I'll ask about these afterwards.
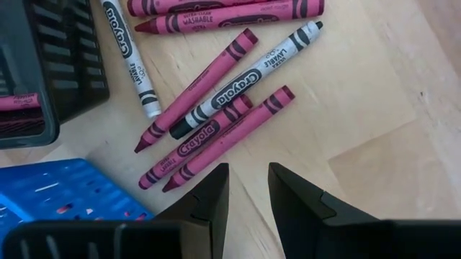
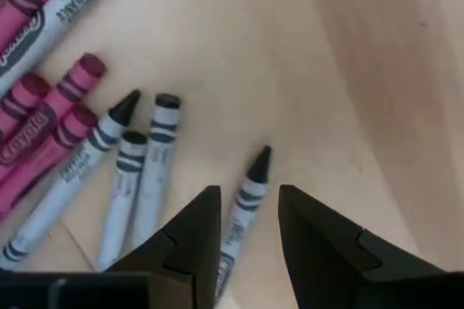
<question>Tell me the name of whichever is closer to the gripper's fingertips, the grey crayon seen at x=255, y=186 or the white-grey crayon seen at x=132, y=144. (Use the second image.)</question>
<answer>The grey crayon</answer>
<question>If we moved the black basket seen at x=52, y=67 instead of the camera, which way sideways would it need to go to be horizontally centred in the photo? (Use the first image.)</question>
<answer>Right</answer>
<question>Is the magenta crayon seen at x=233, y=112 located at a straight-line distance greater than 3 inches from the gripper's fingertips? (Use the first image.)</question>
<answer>Nope</answer>
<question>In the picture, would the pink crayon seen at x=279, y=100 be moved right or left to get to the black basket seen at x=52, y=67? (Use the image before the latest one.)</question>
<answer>Left</answer>
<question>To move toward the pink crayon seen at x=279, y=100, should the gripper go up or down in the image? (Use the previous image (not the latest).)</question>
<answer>Up</answer>
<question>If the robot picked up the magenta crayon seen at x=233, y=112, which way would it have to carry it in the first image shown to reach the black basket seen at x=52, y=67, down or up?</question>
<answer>Up</answer>
